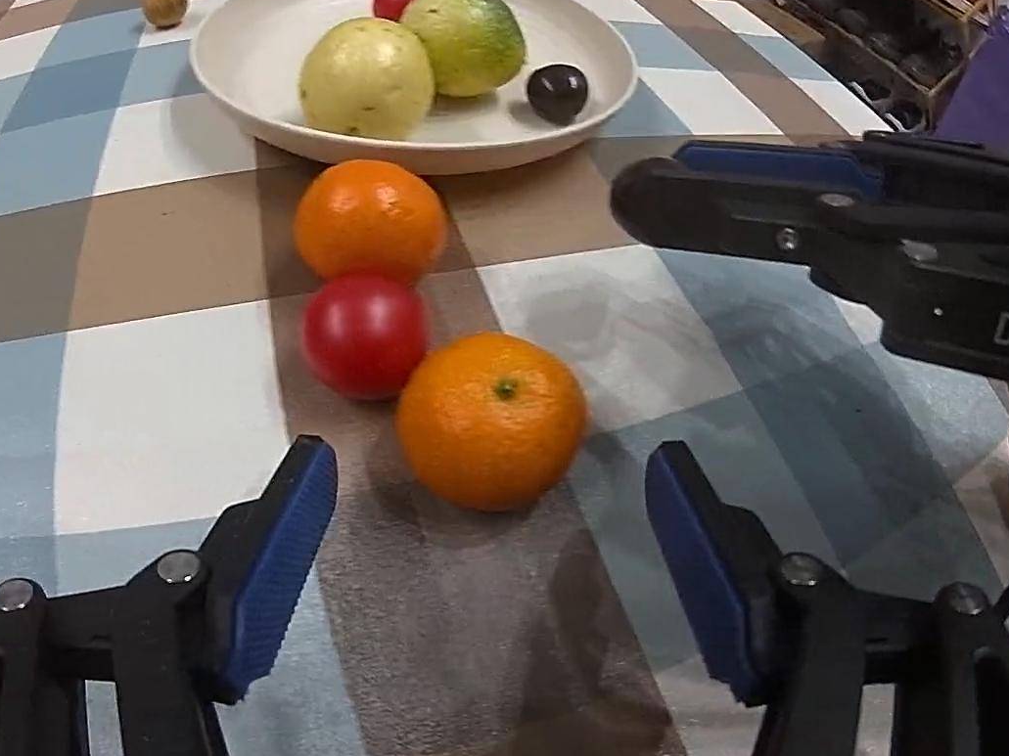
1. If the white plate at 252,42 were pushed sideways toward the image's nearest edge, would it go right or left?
left
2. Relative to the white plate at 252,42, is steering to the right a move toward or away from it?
away from
